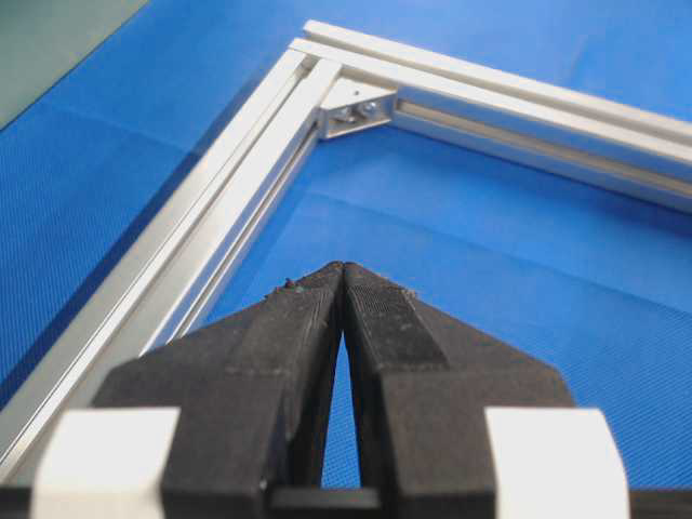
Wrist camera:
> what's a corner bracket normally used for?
It joins two pieces at an angle and stiffens the corner.
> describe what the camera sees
A black two-finger gripper with white patches points toward the corner of a silver metal frame, joined by a bracket, on a blue textured surface.
> What's the distance to pixel 493,241 from the camera position? Tell me briefly.
30.5cm.
> Tell me the distance from the viewpoint to the corner bracket near 353,108. Tell me briefly.
Maybe 33.7cm.
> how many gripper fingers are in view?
There are two gripper fingers in view.
> Work out how far pixel 451,210 is from the camera's viewpoint. Tell me briefly.
31.6cm.
> More than 20cm between the camera and pixel 410,338? Answer yes or no.
no
